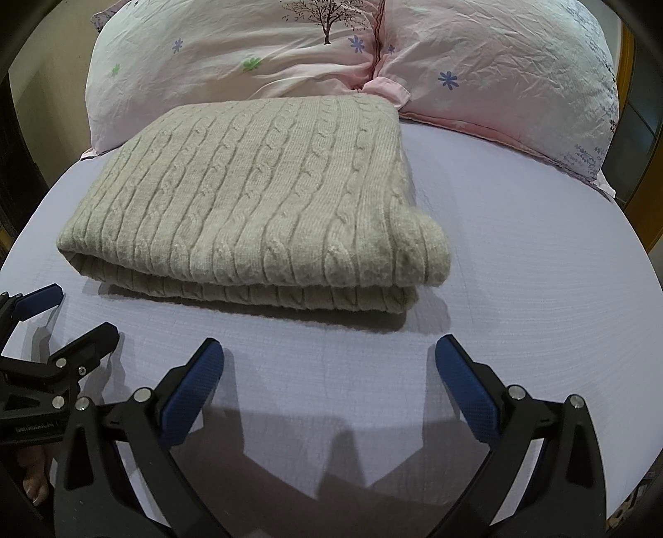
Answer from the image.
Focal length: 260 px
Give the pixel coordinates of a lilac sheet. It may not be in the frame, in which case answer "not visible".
[517, 257]
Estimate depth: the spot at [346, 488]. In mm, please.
78
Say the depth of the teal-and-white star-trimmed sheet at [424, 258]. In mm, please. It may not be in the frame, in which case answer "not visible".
not visible
